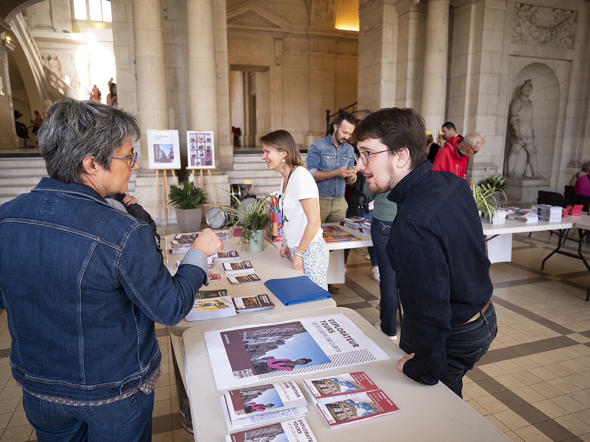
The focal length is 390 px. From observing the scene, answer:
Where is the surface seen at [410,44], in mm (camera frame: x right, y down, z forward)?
(2808, -4315, 9435)

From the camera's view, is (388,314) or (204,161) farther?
(204,161)

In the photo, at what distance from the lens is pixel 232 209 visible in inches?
122

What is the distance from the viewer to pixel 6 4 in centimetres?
1210

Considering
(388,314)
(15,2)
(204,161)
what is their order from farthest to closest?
(15,2)
(204,161)
(388,314)

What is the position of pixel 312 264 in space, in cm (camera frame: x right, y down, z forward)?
(12, 30, 268)

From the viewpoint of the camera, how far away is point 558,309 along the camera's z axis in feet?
13.3

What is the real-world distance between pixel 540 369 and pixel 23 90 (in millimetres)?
24098

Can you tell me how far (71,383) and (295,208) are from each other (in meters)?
1.78

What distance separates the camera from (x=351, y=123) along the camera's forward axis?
3.65 m

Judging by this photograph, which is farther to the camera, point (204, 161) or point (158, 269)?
point (204, 161)

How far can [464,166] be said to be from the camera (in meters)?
5.04

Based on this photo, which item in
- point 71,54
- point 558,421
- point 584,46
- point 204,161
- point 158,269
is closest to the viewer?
point 158,269

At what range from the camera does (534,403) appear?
101 inches

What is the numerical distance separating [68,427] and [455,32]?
10831mm

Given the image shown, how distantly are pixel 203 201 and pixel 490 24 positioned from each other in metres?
7.59

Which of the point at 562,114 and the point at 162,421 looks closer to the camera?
the point at 162,421

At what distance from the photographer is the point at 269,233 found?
3361 millimetres

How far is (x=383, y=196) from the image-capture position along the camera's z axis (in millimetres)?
3103

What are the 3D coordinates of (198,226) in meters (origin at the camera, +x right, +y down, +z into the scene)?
(-1.83, 0.10, 7.30)

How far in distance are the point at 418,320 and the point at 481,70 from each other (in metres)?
9.38

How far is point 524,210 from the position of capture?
475cm

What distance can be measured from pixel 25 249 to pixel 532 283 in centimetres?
529
